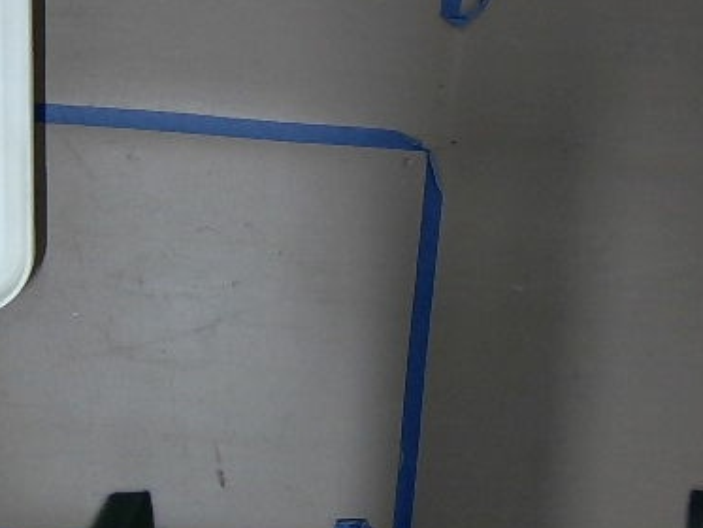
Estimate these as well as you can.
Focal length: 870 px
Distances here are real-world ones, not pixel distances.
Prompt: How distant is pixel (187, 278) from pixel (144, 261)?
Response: 2.5 cm

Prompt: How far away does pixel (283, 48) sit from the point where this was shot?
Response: 44.1 cm

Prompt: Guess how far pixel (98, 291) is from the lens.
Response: 47.1 cm

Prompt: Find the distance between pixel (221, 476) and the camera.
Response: 49.7 cm

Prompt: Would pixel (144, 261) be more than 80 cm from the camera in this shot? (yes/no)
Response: No

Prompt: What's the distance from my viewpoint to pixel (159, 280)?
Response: 47.0 cm

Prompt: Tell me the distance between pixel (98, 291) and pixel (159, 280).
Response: 3.3 cm

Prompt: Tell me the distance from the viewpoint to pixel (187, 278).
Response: 47.0 cm

